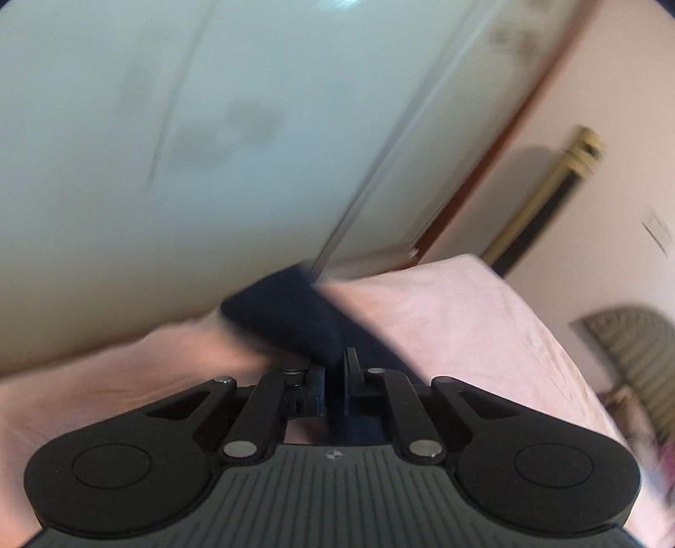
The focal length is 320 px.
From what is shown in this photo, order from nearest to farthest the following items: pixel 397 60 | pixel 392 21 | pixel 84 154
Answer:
pixel 84 154
pixel 392 21
pixel 397 60

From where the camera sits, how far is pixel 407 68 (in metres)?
0.428

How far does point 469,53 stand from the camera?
0.506 metres

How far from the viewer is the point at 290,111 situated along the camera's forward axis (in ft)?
1.187

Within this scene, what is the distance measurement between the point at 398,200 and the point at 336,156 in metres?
0.365

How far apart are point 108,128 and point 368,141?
0.423 meters

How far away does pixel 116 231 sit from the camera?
311 millimetres

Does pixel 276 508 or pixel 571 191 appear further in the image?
pixel 571 191

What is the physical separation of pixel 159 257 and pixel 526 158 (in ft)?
4.351

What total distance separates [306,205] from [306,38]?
0.299 m

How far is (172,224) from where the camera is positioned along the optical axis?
0.370 metres

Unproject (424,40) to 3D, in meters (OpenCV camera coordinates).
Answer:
(0.152, -0.393, 0.392)

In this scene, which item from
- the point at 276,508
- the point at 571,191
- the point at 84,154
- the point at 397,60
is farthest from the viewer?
the point at 571,191

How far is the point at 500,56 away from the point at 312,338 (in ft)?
2.995

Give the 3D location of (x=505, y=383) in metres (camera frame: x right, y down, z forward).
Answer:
(0.180, 0.109, 0.280)

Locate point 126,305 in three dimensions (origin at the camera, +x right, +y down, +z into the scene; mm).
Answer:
(-311, 39, 405)

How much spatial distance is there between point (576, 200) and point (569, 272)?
29.5cm

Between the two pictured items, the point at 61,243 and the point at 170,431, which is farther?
the point at 61,243

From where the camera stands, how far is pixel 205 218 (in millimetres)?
406

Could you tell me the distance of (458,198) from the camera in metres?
1.242

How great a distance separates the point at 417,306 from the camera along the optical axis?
0.301 meters

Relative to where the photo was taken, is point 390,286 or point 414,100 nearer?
point 390,286

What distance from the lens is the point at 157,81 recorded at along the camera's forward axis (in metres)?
0.222
